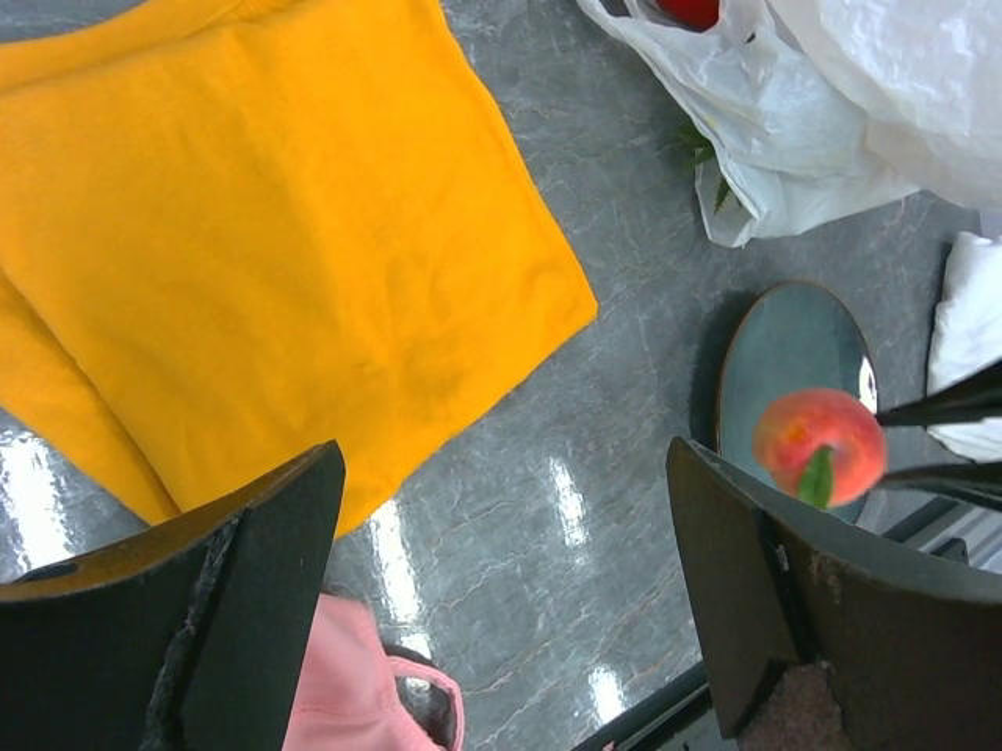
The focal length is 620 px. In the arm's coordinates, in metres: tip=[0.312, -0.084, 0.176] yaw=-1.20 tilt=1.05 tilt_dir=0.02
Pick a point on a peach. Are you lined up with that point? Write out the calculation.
Peach: at (808, 421)
Where the gripper would land if it went straight down: (332, 439)
Error right in the picture ≈ 0.262 m
Error up in the picture ≈ 0.006 m
Picture right, in the arm's axes = (cos(yaw), sin(yaw)) = (cos(-1.20), sin(-1.20)) = (0.362, -0.932)
Picture up, in the arm's axes = (-sin(yaw), cos(yaw)) = (0.932, 0.362)
Move = error right * picture right + error up * picture up = 0.262 * (0.362, -0.932) + 0.006 * (0.932, 0.362) = (0.100, -0.242) m
Target = tip + move = (0.312, -0.084) + (0.100, -0.242) = (0.412, -0.326) m
Distance to move = sqrt(0.100^2 + (-0.242)^2) = 0.262 m
Lined up (within 0.02 m)? 0.262 >= 0.02, so no
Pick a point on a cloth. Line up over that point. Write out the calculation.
Cloth: at (284, 243)
Where the gripper would land if it went straight down: (332, 439)
Error right in the picture ≈ -0.026 m
Error up in the picture ≈ 0.087 m
Picture right, in the arm's axes = (cos(yaw), sin(yaw)) = (cos(-1.20), sin(-1.20)) = (0.362, -0.932)
Picture up, in the arm's axes = (-sin(yaw), cos(yaw)) = (0.932, 0.362)
Move = error right * picture right + error up * picture up = -0.026 * (0.362, -0.932) + 0.087 * (0.932, 0.362) = (0.072, 0.056) m
Target = tip + move = (0.312, -0.084) + (0.072, 0.056) = (0.384, -0.028) m
Distance to move = sqrt(0.072^2 + 0.056^2) = 0.091 m
Lined up before moving (within 0.02 m)? 0.091 >= 0.02, so no
